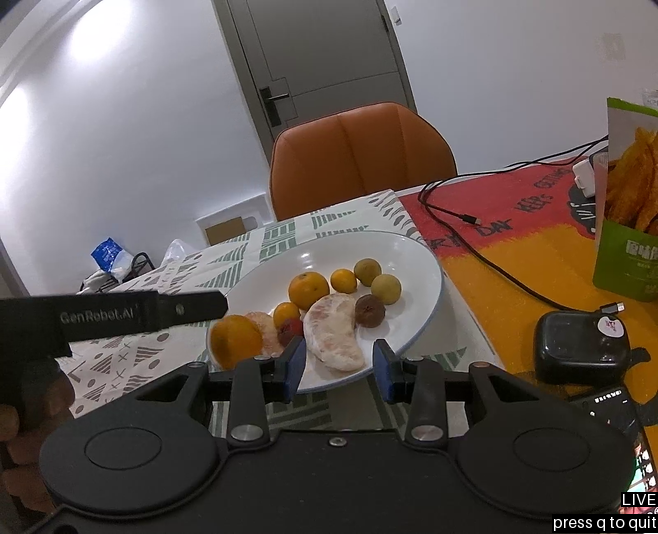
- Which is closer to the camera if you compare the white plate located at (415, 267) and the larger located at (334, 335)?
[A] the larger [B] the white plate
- [A] the larger
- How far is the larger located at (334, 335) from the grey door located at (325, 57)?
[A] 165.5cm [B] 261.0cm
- [A] 165.5cm
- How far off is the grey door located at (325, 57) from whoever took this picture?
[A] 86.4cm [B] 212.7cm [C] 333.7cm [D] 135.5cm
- [D] 135.5cm
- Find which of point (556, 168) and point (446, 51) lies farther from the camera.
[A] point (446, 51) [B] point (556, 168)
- [A] point (446, 51)
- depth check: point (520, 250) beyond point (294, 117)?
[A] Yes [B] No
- [B] No
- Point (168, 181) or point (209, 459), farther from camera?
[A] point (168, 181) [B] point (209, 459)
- [A] point (168, 181)
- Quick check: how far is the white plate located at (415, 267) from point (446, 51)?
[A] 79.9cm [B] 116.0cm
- [B] 116.0cm
